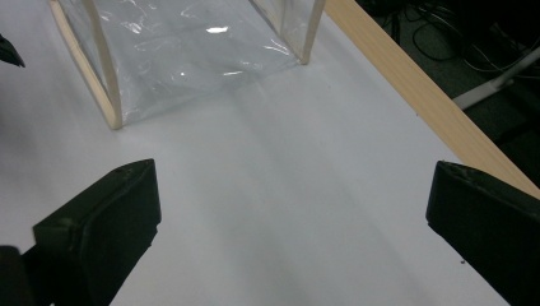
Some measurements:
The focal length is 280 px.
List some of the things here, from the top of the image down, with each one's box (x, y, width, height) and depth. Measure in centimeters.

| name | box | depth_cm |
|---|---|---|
| clear plastic wooden-frame box | [50, 0, 275, 129] | 32.0 |
| black cable | [391, 11, 10, 34] | 143.6 |

